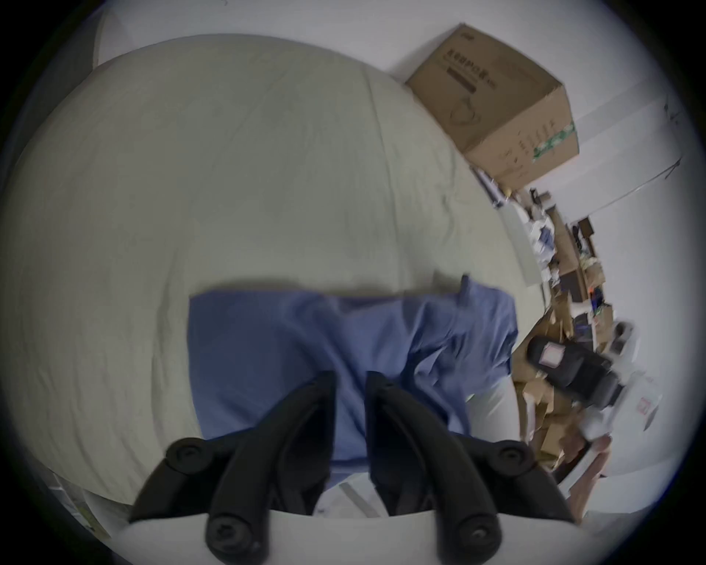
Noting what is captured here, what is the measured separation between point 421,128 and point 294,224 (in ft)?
1.720

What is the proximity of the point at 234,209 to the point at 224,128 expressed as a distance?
133 mm

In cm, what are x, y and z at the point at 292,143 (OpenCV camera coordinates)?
(-7.6, -17.5, 21.6)

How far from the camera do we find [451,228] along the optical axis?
33.0cm

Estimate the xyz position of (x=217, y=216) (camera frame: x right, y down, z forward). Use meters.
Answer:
(-0.119, -0.059, 0.152)

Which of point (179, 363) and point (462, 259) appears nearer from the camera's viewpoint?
point (179, 363)

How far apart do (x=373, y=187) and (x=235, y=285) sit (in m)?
0.208

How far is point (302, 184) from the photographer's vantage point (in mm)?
204

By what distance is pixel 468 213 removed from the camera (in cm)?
39.8

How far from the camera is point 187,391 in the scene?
0.105 meters

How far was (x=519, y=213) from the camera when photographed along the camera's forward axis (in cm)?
50.9

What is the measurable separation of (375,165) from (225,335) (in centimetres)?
28.7

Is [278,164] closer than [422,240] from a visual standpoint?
Yes

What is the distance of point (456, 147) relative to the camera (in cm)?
56.7

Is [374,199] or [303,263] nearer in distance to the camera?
[303,263]

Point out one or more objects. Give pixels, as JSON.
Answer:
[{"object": "shirt", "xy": [290, 344]}]

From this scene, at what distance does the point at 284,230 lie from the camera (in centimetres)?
18.0

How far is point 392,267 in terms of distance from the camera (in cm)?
23.0
